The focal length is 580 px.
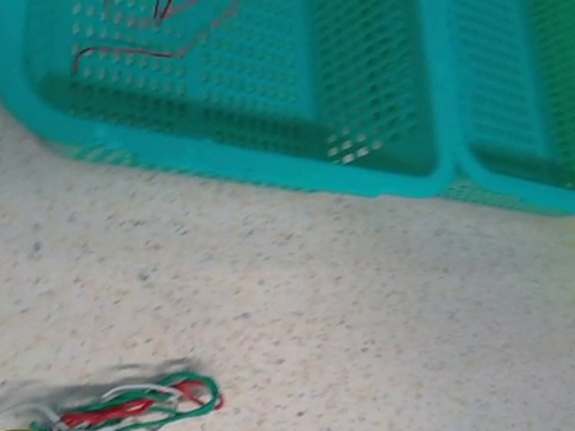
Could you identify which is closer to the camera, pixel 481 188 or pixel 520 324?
pixel 481 188

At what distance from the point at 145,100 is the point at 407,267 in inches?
9.25

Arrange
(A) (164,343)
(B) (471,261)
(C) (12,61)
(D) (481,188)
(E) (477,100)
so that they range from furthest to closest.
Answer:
1. (E) (477,100)
2. (B) (471,261)
3. (D) (481,188)
4. (A) (164,343)
5. (C) (12,61)

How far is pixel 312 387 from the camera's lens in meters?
0.386

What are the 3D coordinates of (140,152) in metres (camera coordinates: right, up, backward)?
(-0.067, 0.028, -0.263)

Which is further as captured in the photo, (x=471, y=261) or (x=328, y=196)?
(x=471, y=261)

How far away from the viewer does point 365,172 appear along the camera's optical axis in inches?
12.92

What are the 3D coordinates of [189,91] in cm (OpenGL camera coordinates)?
(-6.8, 8.5, -40.4)

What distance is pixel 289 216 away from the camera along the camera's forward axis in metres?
0.419

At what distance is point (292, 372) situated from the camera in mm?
383

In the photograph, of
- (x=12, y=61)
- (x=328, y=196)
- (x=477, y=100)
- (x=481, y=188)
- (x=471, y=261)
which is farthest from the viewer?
(x=477, y=100)

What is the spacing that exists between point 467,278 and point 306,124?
0.615ft

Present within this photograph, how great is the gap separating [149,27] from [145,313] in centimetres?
19.9

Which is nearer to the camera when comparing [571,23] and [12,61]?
[12,61]

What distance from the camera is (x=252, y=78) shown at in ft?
1.433

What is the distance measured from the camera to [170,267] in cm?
36.2

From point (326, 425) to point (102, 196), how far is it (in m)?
0.210

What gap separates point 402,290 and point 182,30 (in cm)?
25.3

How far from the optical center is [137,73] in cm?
38.8

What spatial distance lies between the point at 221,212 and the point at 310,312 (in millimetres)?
93

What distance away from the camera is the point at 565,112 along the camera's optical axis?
22.77 inches

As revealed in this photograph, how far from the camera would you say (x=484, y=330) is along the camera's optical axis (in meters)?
0.483

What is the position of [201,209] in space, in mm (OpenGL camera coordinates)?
(-57, 4, -386)
